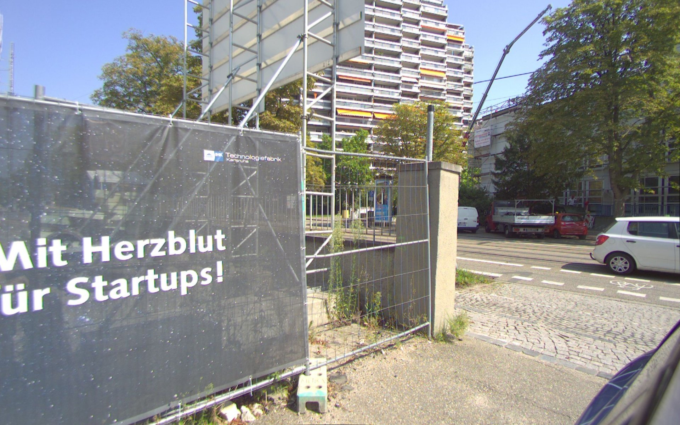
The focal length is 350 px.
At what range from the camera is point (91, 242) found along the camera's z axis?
1946mm

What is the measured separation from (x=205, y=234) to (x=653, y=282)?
10.0 metres

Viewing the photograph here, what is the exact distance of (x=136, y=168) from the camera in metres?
2.11

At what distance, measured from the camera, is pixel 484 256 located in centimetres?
1197

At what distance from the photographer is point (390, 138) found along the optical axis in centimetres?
2940

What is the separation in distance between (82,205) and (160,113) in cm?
67

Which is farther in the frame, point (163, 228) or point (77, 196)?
point (163, 228)

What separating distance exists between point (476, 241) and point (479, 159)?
1083 inches

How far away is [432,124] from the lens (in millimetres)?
4355

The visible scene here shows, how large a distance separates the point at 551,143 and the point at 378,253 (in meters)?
21.7

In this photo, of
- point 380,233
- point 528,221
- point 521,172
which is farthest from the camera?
point 521,172

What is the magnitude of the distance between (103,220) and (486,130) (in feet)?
137

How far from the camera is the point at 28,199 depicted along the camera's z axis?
1.77m

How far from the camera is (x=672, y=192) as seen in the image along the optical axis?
80.8 feet

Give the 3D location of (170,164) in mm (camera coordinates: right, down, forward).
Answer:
(-1051, -269, 2240)

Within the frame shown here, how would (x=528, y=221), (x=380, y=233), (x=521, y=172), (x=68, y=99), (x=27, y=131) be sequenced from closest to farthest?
(x=27, y=131), (x=68, y=99), (x=380, y=233), (x=528, y=221), (x=521, y=172)

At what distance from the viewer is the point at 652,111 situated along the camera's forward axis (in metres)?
17.7

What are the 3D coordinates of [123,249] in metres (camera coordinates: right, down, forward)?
(-1.23, 0.23, 2.04)

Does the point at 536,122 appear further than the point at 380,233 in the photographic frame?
Yes

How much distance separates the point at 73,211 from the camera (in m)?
1.90

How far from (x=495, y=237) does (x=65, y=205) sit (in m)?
21.5

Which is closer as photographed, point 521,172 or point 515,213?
point 515,213

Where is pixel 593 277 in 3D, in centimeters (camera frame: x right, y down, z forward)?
(631, 163, 860)
